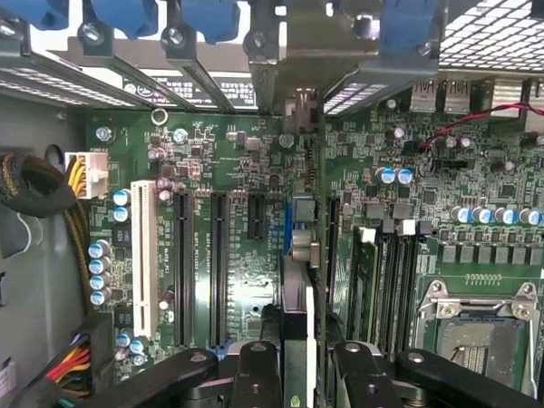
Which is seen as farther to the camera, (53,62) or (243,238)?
(243,238)

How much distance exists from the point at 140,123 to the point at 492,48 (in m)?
0.166

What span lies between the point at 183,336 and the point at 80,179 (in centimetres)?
10.5

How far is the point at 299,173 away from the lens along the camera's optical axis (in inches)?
7.88

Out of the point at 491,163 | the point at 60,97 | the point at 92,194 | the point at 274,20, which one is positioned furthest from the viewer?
the point at 491,163

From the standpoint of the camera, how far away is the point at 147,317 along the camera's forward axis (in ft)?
0.642

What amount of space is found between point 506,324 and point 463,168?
100 millimetres

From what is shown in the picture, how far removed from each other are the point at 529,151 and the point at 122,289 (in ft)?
0.809

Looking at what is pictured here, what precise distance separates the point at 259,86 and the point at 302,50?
0.039 m

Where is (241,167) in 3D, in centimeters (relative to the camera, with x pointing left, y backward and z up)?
(1.7, -19.9, 2.0)

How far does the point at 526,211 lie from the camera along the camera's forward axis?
199 mm

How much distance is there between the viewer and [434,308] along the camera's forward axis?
8.26 inches

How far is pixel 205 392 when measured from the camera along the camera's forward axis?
0.093 metres

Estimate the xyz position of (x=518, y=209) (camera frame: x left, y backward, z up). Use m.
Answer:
(-0.143, -0.204, -0.003)

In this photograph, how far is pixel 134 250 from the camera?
19.0cm

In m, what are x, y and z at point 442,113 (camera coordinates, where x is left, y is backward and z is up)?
(-0.095, -0.195, 0.050)

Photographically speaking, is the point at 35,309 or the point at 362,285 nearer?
the point at 35,309

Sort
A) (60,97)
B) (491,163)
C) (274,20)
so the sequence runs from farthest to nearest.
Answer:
(491,163), (60,97), (274,20)

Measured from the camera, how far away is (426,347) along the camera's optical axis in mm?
213

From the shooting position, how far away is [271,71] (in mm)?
99

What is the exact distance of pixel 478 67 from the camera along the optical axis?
0.156m

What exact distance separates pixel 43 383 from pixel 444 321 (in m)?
0.212

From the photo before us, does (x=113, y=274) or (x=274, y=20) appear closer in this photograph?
(x=274, y=20)
